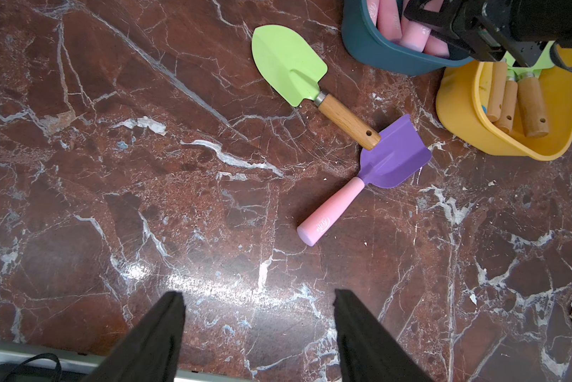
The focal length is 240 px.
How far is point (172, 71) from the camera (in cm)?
27.1
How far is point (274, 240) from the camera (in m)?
0.29
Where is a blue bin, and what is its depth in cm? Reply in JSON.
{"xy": [380, 54], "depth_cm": 27.5}
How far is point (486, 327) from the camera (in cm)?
35.0
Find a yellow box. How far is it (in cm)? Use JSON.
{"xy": [461, 113], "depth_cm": 29.8}
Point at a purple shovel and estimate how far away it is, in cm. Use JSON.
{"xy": [399, 154], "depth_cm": 31.6}
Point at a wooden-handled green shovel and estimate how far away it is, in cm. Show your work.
Location: (293, 69)
Edges: (257, 28), (358, 143)
Apparent span = √((358 - 257)² + (143 - 28)²) = 153 px
Physical span ≈ 17.9 cm
Distance from the camera = focal length · physical span / apparent span = 240 · 17.9 / 153 = 28.1 cm
